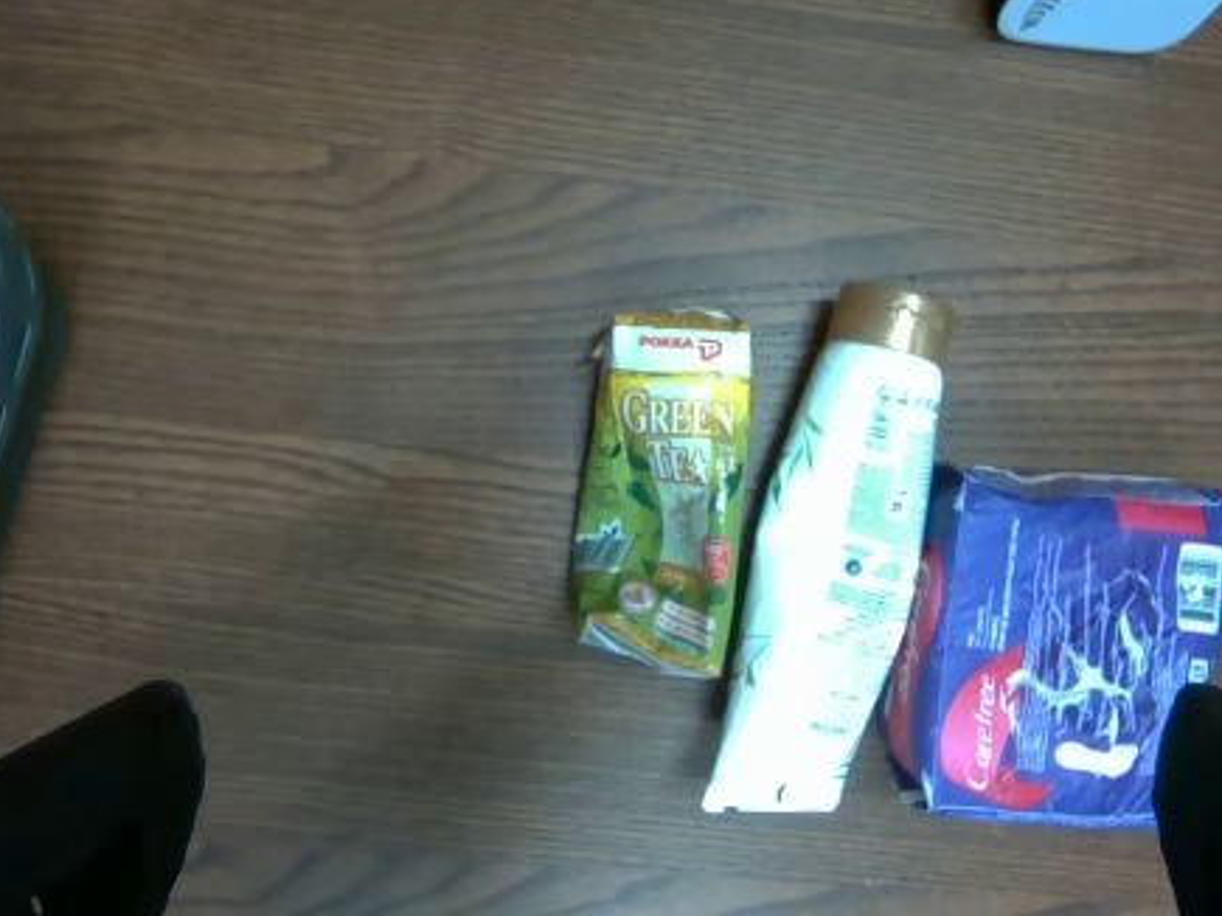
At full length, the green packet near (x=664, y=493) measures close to 0.13 metres.
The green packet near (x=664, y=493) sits 0.34 metres from the camera.
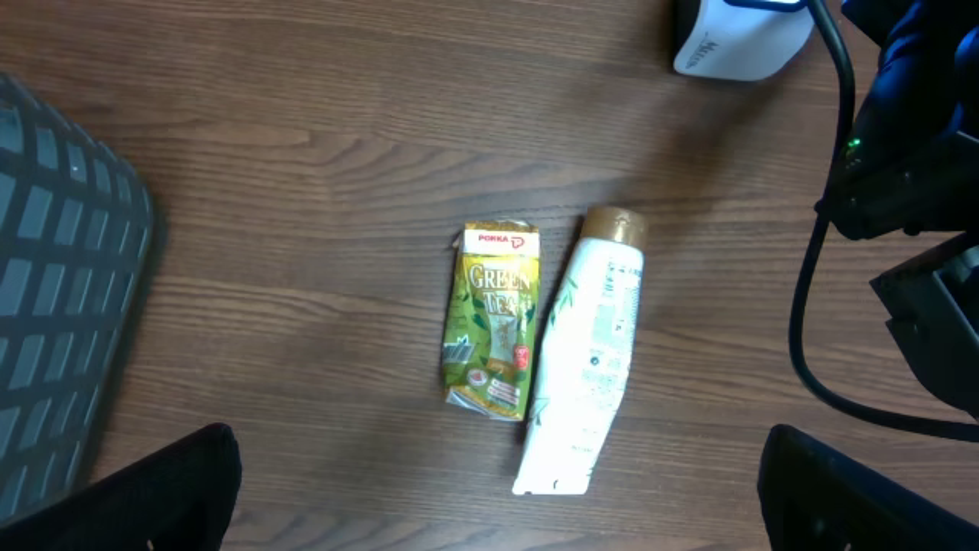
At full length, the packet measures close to 0.13 metres.
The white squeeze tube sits 0.35 metres from the camera.
